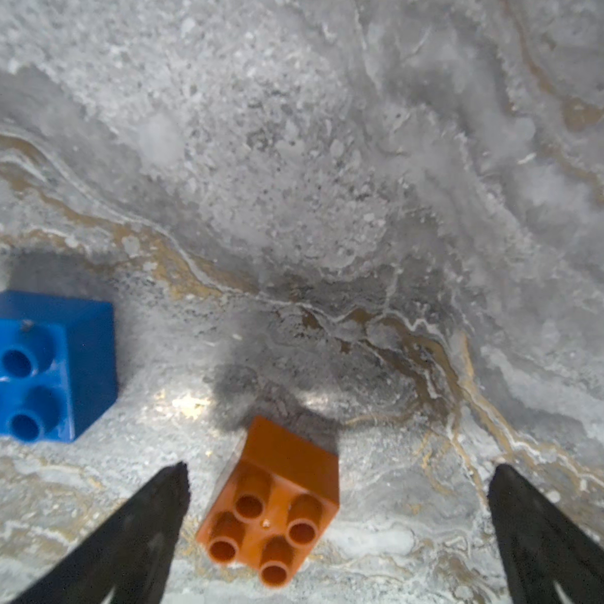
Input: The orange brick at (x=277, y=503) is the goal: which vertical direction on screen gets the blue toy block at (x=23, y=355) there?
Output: Down.
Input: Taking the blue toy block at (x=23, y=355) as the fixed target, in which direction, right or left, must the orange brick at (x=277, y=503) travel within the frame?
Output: Left.
